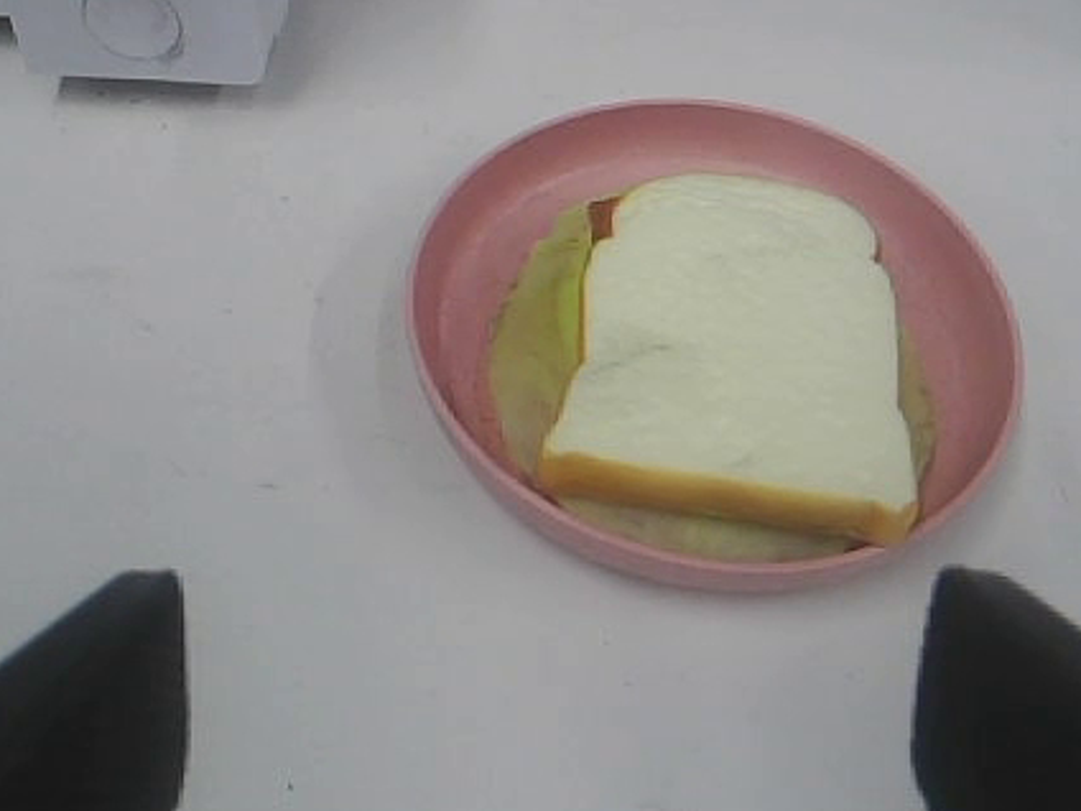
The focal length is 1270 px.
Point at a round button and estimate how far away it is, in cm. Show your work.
Pixel: (131, 16)
Edge pixels: (85, 21), (179, 21)
Size in the image = 179 - 85 = 94 px
Physical size ~ 3.6 cm
Distance = focal length * physical size / size in the image = 1270 * 3.6 / 94 = 48.6 cm
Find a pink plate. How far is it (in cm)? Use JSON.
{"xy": [600, 151], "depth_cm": 49.7}
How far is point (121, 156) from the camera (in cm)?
50.8
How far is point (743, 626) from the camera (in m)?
0.390
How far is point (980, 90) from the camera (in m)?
0.570
